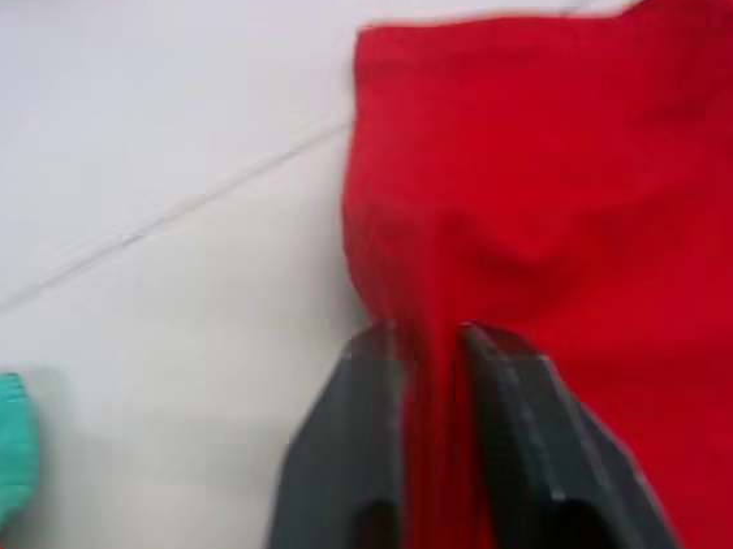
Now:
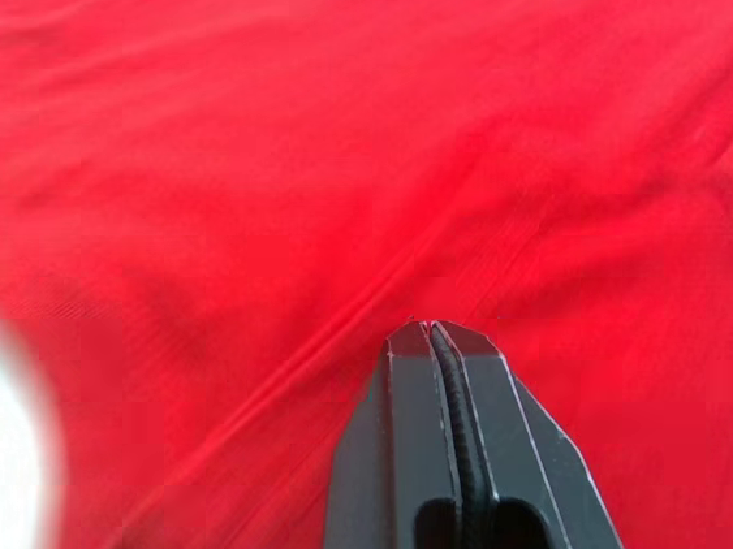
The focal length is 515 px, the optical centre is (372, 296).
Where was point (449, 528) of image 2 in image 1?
on the gripper
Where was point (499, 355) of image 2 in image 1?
on the gripper
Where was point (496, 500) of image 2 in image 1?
on the gripper
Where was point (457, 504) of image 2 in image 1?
on the gripper
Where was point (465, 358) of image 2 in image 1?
on the gripper
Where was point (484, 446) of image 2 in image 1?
on the gripper
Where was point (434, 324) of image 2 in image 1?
on the gripper
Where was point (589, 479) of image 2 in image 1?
on the gripper
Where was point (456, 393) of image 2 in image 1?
on the gripper
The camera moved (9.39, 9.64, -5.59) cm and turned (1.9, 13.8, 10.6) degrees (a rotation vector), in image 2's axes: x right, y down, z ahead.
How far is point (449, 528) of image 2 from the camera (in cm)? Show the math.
Same point in image 1: it moves with the camera, so can't triangulate
Estimated depth ≈ 5.8 cm
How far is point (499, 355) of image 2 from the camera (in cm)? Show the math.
Same point in image 1: it moves with the camera, so can't triangulate
Estimated depth ≈ 7.5 cm
